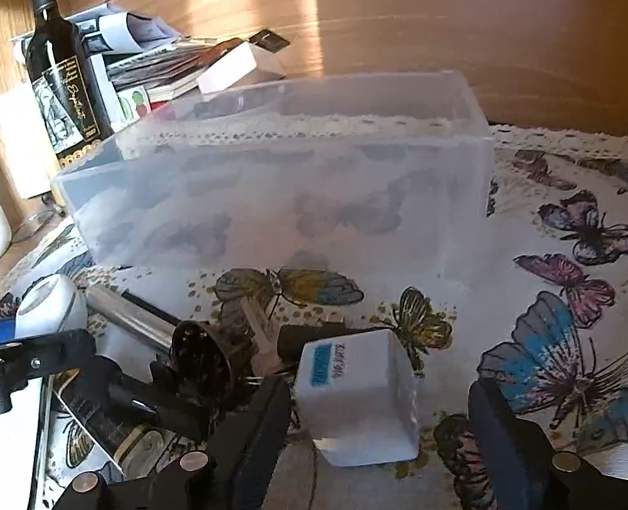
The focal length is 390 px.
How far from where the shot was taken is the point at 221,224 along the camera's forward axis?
0.195 metres

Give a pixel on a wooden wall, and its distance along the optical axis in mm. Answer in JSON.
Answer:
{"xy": [576, 2], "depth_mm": 259}

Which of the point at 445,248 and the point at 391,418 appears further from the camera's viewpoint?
the point at 445,248

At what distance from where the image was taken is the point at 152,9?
0.411 m

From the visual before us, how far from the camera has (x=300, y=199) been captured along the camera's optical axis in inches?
6.87

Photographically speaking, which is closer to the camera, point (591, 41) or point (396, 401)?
point (396, 401)

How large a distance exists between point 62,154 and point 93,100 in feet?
0.208

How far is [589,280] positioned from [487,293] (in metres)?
0.059

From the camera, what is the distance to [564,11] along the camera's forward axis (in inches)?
10.64

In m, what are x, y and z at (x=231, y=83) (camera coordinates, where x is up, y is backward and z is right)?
(0.177, -0.369, -0.090)

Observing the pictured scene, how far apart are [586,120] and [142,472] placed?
1.539ft

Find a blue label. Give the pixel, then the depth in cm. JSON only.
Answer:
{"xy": [322, 365], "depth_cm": 10.5}

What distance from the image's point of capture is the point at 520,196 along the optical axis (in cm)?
22.8

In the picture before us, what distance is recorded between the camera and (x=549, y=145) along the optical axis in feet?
0.949

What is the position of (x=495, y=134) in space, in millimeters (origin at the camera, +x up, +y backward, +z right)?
(114, -313, 160)

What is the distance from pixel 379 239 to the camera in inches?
7.05

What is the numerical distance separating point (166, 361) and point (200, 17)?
1.394 ft

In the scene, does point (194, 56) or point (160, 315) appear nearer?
point (160, 315)

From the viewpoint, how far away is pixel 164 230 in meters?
0.209
